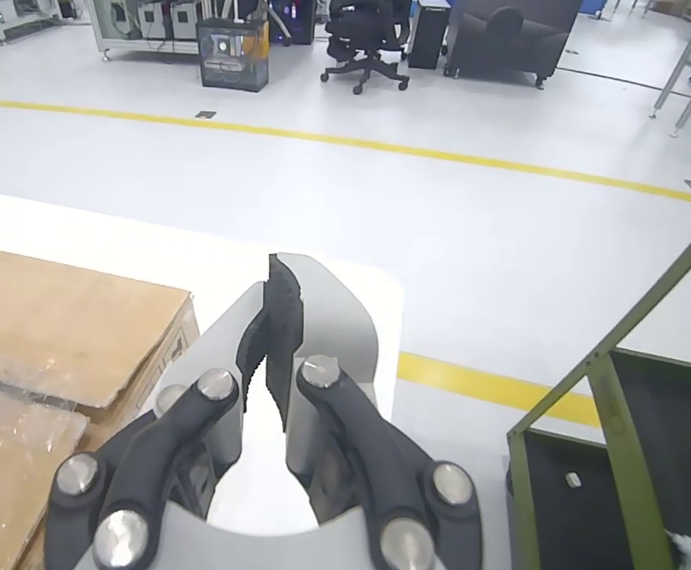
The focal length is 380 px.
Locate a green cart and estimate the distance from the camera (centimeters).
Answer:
(581, 397), 118.4 centimeters

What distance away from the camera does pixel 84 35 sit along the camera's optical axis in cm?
336.2

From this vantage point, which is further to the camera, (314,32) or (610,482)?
(314,32)

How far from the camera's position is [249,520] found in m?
0.323

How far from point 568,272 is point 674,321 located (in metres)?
0.374

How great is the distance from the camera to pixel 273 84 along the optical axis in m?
2.702

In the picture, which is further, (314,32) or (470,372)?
(314,32)

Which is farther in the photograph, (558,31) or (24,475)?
(558,31)

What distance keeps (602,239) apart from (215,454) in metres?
2.033

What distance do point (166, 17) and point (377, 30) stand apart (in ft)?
5.433

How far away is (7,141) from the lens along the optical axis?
1.847m

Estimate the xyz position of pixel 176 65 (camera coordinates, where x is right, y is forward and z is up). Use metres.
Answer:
(-1.378, 2.872, 1.812)

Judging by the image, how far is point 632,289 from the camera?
156.4cm

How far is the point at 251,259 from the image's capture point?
0.558 meters

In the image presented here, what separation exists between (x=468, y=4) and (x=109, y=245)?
3164 millimetres

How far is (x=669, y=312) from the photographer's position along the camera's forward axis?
1.499 meters

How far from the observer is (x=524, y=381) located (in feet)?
3.926

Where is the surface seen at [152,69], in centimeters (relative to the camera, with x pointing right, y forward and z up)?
(-154.5, 278.8, 175.2)
